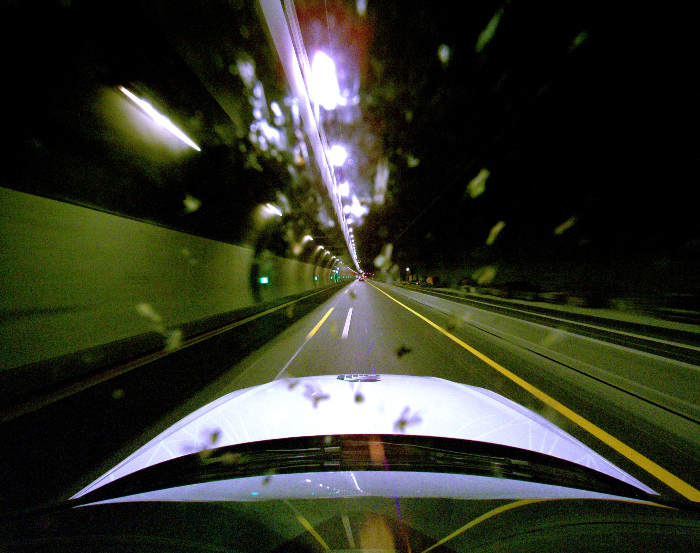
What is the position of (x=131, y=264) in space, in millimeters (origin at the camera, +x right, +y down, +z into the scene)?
(-5922, -268, 6945)

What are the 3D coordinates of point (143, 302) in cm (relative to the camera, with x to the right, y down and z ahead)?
(-587, 74, 728)

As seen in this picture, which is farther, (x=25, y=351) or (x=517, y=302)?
(x=517, y=302)

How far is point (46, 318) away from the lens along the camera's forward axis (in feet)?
16.5

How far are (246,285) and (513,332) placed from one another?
40.8ft

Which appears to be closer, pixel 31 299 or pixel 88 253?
pixel 31 299

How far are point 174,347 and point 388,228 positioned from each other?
32.2 m

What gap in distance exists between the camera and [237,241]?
12290mm

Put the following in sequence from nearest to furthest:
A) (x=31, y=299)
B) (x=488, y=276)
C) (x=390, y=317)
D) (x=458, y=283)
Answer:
(x=31, y=299)
(x=390, y=317)
(x=488, y=276)
(x=458, y=283)

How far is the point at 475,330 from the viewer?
7.20m

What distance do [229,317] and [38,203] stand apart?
19.1 ft

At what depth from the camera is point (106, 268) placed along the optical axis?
6268 millimetres

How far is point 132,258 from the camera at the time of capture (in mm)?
6943

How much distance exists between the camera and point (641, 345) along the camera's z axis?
542 cm

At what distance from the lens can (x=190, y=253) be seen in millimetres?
9311

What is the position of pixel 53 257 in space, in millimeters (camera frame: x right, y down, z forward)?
(-5941, -343, 5163)

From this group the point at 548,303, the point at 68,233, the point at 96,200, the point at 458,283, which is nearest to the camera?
the point at 68,233

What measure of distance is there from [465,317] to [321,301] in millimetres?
9593

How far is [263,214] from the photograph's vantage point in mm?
13143

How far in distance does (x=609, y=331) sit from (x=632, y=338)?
794 mm

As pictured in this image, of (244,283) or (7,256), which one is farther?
(244,283)

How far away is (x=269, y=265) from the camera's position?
17.6m

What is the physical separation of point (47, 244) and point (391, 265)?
252ft
